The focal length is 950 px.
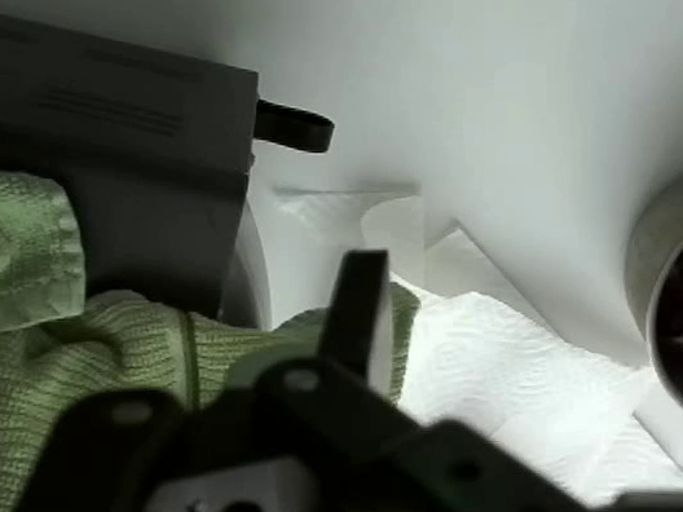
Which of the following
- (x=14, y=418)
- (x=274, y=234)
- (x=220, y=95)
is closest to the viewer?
(x=14, y=418)

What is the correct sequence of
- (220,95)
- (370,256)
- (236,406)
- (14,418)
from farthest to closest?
1. (220,95)
2. (14,418)
3. (370,256)
4. (236,406)

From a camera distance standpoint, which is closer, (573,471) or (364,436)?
(364,436)

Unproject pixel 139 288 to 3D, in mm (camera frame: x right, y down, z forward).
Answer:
(-69, 11, 342)

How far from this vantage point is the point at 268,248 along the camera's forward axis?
573 mm

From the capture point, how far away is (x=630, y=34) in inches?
20.94

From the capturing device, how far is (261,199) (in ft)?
1.841

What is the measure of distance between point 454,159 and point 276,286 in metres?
0.131

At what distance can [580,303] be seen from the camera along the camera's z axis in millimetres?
598

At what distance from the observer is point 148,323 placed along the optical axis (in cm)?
33.3

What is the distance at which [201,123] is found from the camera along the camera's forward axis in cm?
38.8

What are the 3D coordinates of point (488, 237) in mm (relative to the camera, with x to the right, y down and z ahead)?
(90, -11, 577)

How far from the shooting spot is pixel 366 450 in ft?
0.324

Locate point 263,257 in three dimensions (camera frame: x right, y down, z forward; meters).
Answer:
(-0.045, 0.001, 0.572)

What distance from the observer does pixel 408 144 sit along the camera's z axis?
551mm

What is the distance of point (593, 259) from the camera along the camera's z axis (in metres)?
0.587

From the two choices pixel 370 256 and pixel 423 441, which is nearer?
pixel 423 441

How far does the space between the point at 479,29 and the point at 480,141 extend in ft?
0.220

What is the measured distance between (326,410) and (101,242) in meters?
0.236

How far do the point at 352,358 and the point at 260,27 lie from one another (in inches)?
16.47

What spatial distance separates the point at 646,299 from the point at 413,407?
0.513ft

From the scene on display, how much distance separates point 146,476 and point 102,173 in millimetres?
236
